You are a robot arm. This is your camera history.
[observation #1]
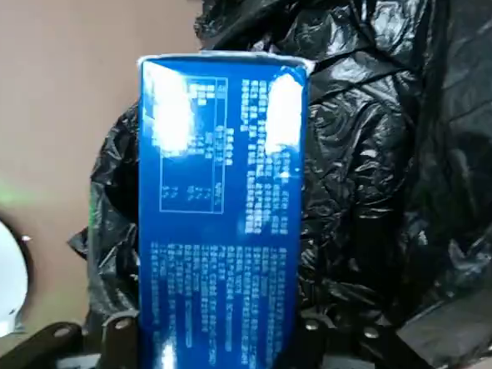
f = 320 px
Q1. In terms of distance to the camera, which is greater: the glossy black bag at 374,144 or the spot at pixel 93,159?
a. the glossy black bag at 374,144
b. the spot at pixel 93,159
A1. b.

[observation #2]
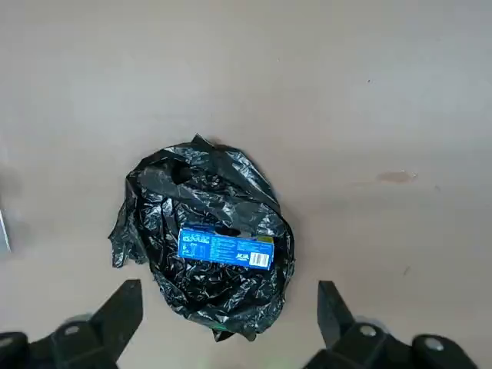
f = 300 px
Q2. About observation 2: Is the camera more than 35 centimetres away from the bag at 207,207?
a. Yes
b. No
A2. a.

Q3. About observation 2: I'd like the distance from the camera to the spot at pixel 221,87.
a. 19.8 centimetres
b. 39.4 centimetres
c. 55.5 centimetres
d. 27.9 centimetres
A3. c.

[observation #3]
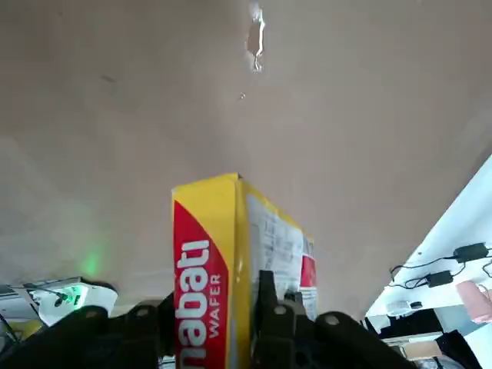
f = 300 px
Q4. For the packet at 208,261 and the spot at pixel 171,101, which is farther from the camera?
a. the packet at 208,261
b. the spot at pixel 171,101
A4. b.

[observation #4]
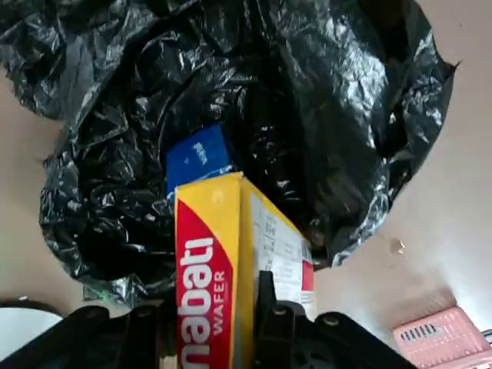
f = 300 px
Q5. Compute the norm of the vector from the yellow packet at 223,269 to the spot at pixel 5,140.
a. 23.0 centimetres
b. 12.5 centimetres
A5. a.

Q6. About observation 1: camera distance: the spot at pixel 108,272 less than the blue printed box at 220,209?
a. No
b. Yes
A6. a.

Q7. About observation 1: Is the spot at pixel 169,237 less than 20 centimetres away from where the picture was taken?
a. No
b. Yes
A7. b.

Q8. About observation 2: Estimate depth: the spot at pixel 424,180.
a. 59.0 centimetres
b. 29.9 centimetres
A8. a.

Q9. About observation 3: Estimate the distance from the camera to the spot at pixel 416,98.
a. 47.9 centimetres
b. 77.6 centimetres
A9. a.

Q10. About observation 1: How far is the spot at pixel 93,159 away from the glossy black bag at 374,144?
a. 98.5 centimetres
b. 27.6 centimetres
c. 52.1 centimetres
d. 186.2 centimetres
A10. b.

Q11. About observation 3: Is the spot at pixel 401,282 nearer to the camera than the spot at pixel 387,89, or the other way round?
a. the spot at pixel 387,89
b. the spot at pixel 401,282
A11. a.

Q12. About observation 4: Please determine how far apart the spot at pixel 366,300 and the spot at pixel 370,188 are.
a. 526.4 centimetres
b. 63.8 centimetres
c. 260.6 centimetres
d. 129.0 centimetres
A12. b.

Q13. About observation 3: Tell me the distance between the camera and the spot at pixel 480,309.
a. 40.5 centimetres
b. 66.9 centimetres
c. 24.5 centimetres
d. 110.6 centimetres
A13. d.

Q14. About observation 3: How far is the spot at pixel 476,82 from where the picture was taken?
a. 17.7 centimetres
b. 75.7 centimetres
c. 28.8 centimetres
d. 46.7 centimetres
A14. d.

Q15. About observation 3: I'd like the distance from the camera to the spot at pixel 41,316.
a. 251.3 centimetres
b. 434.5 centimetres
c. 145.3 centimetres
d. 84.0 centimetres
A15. d.

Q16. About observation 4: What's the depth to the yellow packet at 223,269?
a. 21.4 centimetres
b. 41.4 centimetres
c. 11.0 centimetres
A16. c.

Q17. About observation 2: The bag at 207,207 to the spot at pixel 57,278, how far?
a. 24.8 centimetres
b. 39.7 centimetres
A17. b.

